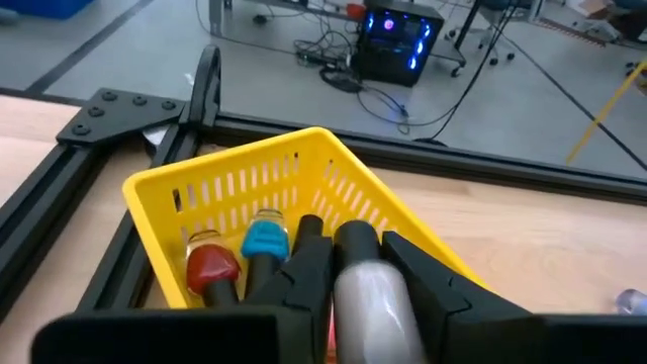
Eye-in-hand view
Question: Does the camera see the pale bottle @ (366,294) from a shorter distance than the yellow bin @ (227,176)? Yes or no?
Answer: Yes

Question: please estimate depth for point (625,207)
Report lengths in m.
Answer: 0.314 m

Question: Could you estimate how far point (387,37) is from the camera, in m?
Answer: 2.202 m

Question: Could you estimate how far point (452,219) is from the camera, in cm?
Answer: 25.1 cm

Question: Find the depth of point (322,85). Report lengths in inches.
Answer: 85.1 in

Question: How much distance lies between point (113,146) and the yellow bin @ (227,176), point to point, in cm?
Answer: 10.9 cm

